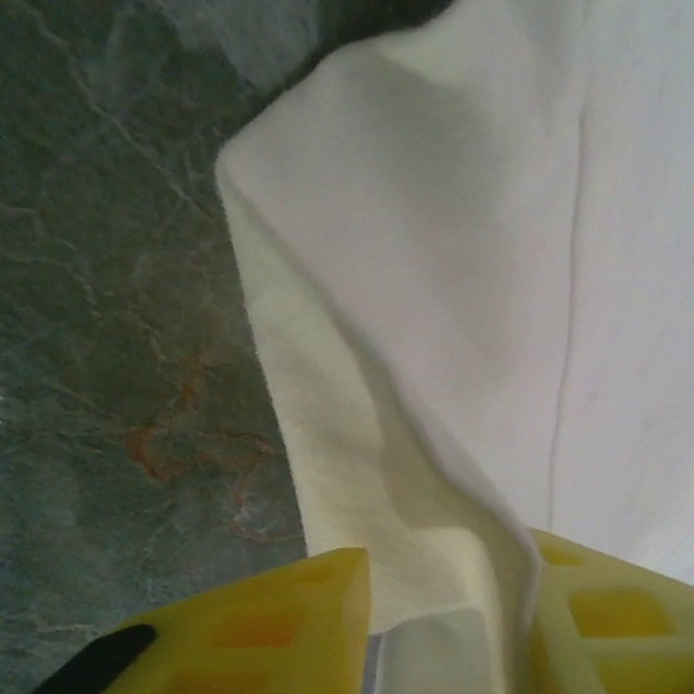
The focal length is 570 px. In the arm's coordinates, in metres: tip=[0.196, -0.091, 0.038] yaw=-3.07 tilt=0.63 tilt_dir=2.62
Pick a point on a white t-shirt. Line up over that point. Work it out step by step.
White t-shirt: pixel (667, 217)
Spot straight below the gripper: (398, 502)
Gap right in the image ≈ 0.077 m
Gap up in the image ≈ 0.024 m
Image right, in the arm's axes = (cos(yaw), sin(yaw)) = (cos(-3.07), sin(-3.07)) = (-0.997, -0.072)
Image up, in the arm's axes = (-sin(yaw), cos(yaw)) = (0.072, -0.997)
Move = gap right × image right + gap up × image up = 0.077 × (-0.997, -0.072) + 0.024 × (0.072, -0.997) = (-0.075, -0.029) m
New position = tip + move = (0.196, -0.091) + (-0.075, -0.029) = (0.121, -0.120) m
Length of the move = √((-0.075)² + (-0.029)²) = 0.080 m
Lined up to begin with (within 0.02 m)? 0.080 ≥ 0.02, so no
